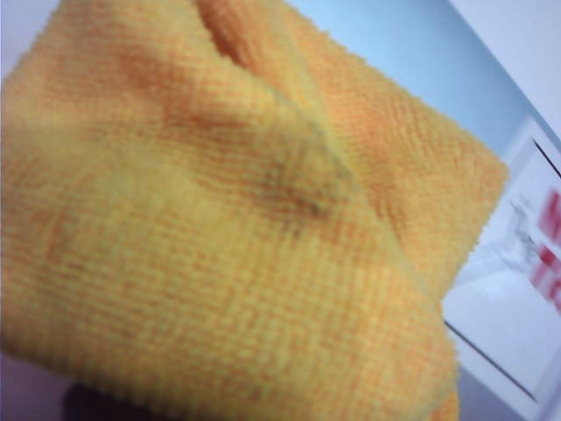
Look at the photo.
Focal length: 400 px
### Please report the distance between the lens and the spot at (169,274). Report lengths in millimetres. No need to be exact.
~67 millimeters

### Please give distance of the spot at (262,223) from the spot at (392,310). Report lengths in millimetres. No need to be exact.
~28 millimeters

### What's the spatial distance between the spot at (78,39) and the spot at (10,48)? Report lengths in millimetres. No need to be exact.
~21 millimeters

